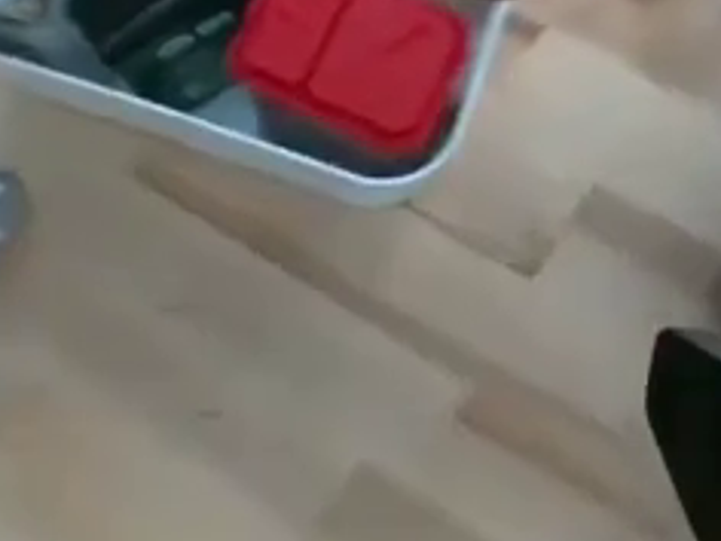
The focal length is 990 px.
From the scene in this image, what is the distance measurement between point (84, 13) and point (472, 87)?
123 mm

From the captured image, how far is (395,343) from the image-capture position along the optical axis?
0.371 m

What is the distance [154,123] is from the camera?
0.338 metres

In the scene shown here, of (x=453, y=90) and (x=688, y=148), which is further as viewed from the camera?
(x=688, y=148)

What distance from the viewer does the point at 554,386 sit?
367 mm

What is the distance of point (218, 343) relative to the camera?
37.4 cm

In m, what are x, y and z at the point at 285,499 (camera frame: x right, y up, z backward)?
(-0.028, -0.083, -0.366)

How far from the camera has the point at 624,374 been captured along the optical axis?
366 millimetres

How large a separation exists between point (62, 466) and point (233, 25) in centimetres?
17.7

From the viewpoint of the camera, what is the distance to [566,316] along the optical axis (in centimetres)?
37.0

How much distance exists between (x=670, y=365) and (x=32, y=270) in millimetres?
309

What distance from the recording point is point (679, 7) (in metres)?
0.383

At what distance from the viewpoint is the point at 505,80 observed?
0.382m

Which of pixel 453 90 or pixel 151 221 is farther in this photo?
pixel 151 221

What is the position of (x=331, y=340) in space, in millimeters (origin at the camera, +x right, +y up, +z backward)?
(-12, -26, -372)

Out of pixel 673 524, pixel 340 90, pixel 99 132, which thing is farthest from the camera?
pixel 99 132

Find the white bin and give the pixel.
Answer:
(264, 136)

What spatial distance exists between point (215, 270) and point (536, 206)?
0.121 metres
